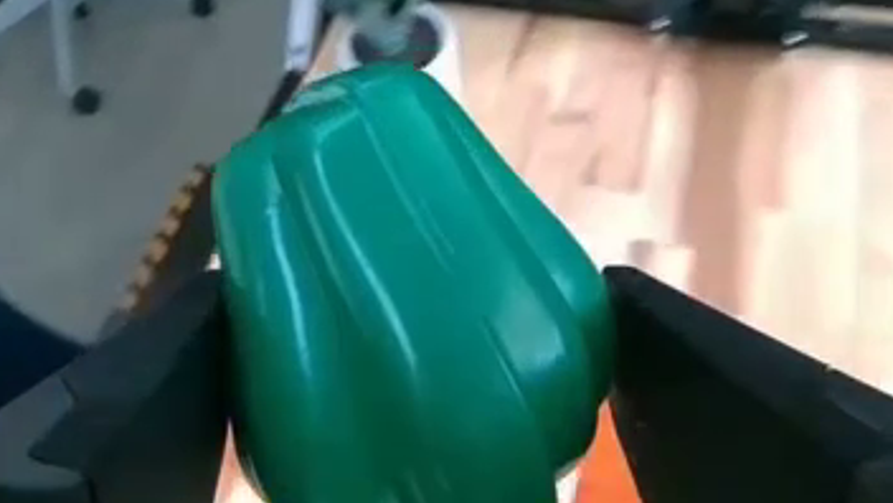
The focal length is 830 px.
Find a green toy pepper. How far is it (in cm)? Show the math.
Position in the image: (414, 285)
Edges: (234, 335), (605, 299)
Size in the image = √((605 − 234)² + (335 − 299)²) = 373 px
True size ≈ 4.1 cm
Distance from the camera = focal length × true size ÷ size in the image = 830 × 4.1 ÷ 373 = 9.1 cm
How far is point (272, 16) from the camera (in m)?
2.117
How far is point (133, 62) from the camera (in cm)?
211.4
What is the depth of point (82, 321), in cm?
167.1
